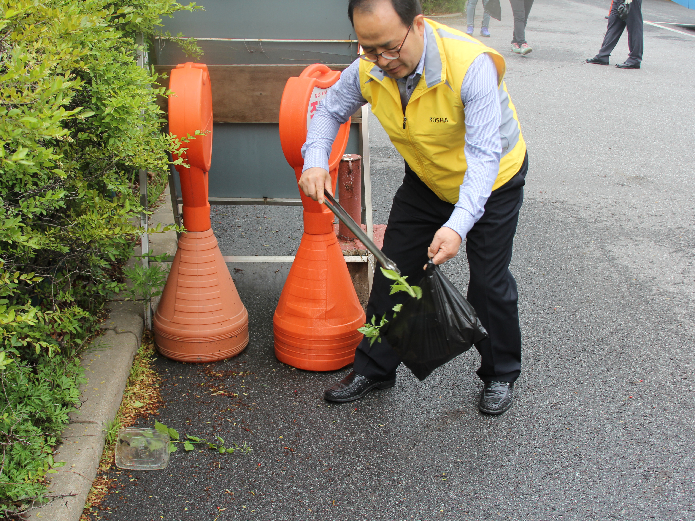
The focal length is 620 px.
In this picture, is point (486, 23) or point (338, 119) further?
point (486, 23)

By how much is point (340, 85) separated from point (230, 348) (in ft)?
4.68

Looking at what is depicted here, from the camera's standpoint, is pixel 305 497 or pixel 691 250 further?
pixel 691 250

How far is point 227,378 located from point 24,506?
1160mm

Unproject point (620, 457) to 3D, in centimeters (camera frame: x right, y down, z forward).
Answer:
(115, 83, 261)

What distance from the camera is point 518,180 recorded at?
2.54m

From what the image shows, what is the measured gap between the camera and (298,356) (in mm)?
3090

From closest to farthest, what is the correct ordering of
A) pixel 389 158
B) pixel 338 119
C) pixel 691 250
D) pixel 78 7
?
pixel 78 7
pixel 338 119
pixel 691 250
pixel 389 158

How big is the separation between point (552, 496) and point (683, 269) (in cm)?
272

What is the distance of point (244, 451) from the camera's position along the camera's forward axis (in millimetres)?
2554

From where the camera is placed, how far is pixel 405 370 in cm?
320

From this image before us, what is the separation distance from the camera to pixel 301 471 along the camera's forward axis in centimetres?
247

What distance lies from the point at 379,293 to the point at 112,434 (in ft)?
4.23

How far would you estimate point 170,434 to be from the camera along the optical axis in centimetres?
260

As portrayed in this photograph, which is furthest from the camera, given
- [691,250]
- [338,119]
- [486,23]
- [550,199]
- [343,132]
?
[486,23]

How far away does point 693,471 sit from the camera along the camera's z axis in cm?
255

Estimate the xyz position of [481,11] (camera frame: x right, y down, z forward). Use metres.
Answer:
(3.76, -7.01, 17.44)

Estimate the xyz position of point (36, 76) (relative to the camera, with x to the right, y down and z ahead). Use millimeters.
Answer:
(-864, -512, 1699)

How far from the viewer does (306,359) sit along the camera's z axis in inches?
121

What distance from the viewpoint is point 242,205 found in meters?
5.28

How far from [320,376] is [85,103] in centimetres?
166

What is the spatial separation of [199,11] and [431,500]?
3054 mm

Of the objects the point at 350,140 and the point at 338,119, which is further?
the point at 350,140
